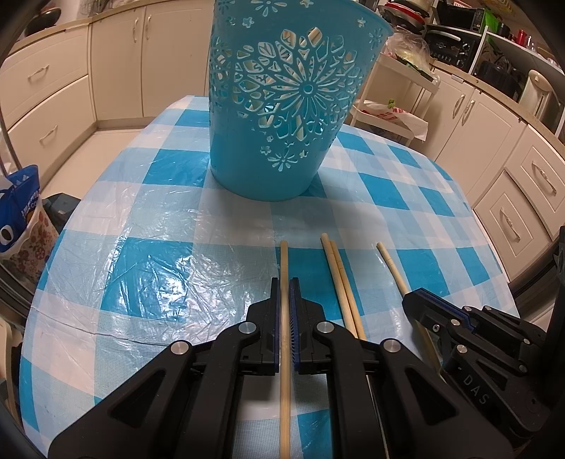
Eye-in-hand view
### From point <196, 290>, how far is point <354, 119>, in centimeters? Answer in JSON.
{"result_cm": 94.2}

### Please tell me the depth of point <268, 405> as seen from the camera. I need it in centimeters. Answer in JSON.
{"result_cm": 8.6}

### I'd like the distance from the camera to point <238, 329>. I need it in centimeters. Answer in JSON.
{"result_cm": 8.0}

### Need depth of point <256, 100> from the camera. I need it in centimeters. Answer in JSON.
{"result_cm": 11.0}

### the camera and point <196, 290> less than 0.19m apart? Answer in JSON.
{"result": true}

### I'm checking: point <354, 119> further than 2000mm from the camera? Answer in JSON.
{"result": false}

